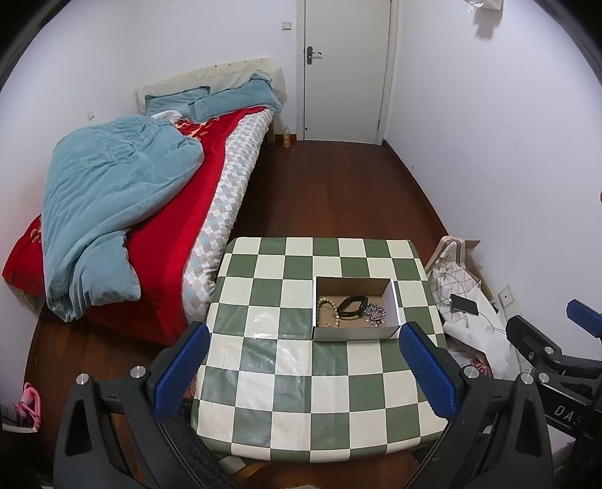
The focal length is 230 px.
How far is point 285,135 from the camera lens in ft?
6.914

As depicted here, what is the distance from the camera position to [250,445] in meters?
0.319

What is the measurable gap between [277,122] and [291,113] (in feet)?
0.553

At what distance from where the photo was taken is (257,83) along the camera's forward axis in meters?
1.594

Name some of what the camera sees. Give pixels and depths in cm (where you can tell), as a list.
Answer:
- black band [352, 306]
- green-and-white checked table [294, 380]: 41.7 cm
- silver chain [374, 314]
- small open cardboard box [356, 333]: 44.6 cm
- bed [158, 211]: 67.0 cm
- beige bead bracelet [326, 309]

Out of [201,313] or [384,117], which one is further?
[384,117]

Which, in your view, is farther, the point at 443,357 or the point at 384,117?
the point at 384,117

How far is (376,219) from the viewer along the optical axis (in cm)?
141.4

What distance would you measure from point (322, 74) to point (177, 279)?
2.157 meters

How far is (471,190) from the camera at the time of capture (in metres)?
0.963

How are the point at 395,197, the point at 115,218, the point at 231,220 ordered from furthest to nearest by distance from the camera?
the point at 395,197, the point at 231,220, the point at 115,218

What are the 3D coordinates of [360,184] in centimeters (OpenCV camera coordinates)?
(44.4, -54.2, 167.9)

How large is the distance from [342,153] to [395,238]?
1161 mm

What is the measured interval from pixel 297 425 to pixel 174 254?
512mm

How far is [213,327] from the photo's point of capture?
48.5 centimetres

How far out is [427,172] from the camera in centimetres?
143.1

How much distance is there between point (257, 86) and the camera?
1.593 m

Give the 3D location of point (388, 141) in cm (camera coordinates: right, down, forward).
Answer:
(90.3, -119.6, 210.7)
